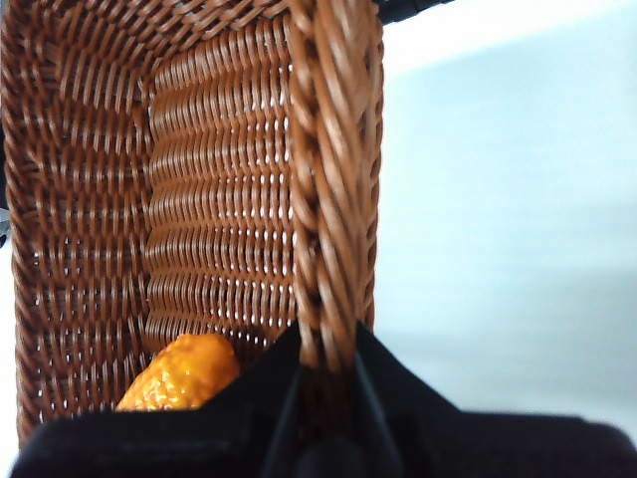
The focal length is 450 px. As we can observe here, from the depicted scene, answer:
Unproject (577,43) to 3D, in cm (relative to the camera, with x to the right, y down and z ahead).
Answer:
(17.2, -13.3, 30.9)

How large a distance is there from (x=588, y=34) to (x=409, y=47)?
147mm

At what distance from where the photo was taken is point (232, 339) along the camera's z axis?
0.198 meters

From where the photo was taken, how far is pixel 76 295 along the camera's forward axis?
0.222 meters

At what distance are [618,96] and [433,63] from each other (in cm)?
14.8

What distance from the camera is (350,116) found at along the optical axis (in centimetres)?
10.3

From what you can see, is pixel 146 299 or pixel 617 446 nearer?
pixel 617 446

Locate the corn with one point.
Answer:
[179,374]

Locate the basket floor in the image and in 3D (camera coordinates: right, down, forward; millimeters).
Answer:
[119,199], at (-109, -20, 237)

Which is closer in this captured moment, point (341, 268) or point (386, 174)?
point (341, 268)

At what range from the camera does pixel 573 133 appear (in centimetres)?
28.9

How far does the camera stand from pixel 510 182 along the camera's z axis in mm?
304

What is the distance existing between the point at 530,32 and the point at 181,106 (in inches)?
10.38

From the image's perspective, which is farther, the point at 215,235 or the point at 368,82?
the point at 215,235

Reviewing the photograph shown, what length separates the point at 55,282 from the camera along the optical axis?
216mm

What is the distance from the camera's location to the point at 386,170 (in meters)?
0.371

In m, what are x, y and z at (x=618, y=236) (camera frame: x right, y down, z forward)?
(0.165, -0.001, 0.254)

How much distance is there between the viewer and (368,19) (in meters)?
0.111

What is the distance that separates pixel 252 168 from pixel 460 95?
226 millimetres
